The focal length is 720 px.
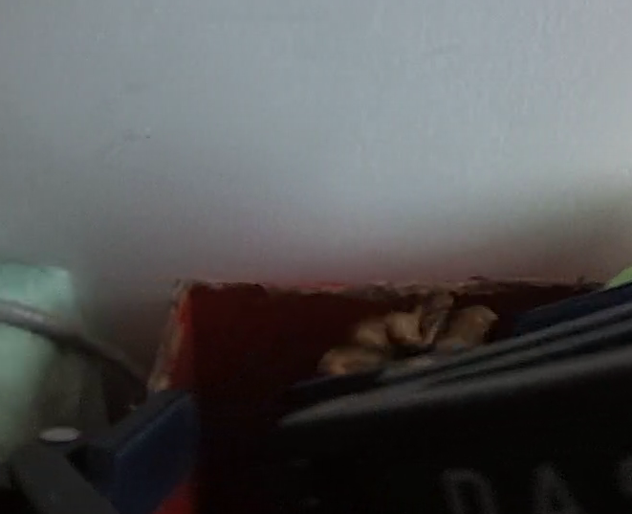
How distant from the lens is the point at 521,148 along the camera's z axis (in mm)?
218

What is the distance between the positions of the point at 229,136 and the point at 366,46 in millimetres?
50

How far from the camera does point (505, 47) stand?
0.199m

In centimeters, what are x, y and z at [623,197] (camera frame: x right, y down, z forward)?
(10.6, -2.0, 22.9)

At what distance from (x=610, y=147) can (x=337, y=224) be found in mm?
94

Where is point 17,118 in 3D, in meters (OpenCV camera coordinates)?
(-0.095, -0.043, 0.209)

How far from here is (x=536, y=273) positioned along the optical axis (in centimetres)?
24.7

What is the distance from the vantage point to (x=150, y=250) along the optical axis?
0.239 meters

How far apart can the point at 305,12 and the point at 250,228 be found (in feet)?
0.244

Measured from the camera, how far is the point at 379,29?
0.644 ft

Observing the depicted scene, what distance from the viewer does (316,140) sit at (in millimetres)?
216

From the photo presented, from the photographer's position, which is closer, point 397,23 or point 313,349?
point 397,23

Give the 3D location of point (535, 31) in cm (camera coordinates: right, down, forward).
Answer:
(6.4, -6.7, 19.6)

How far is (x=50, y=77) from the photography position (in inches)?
7.95

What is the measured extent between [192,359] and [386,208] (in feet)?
0.281

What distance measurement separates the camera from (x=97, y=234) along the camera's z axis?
0.771 feet

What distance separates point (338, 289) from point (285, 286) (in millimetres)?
18

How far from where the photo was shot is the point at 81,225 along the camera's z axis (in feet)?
0.762

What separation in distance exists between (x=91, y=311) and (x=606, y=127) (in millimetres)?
191
